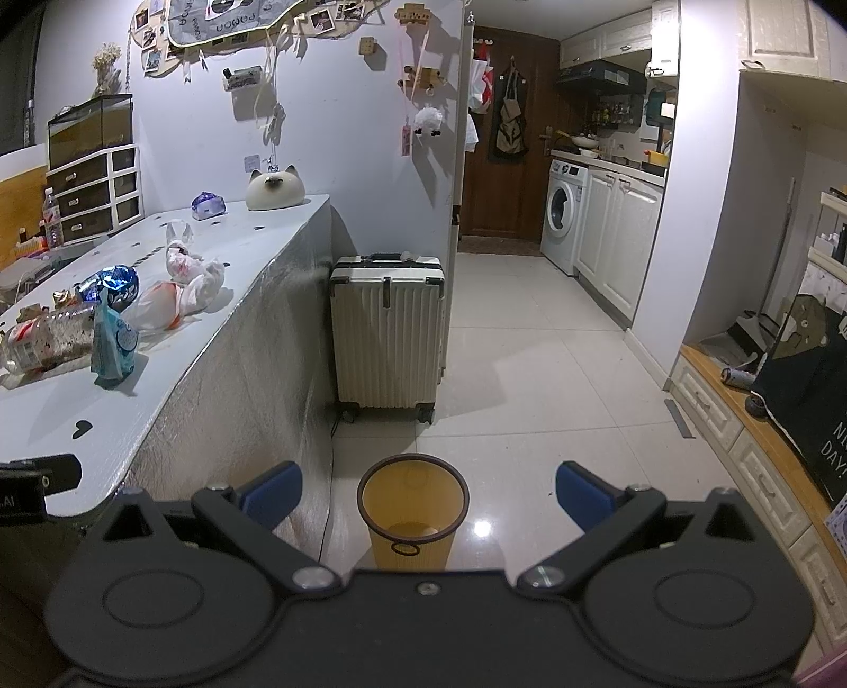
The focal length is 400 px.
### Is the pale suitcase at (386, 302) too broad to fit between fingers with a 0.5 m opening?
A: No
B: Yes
A

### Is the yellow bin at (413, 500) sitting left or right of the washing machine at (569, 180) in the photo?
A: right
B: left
B

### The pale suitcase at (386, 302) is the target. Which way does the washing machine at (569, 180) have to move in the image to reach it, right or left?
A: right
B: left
B

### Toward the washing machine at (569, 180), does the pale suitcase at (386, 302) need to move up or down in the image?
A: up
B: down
A

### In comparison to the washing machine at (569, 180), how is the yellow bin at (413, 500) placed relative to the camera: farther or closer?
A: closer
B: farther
A

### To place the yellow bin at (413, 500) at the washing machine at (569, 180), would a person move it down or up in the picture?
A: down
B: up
B

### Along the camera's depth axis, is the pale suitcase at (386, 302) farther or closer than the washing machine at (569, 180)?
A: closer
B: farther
A

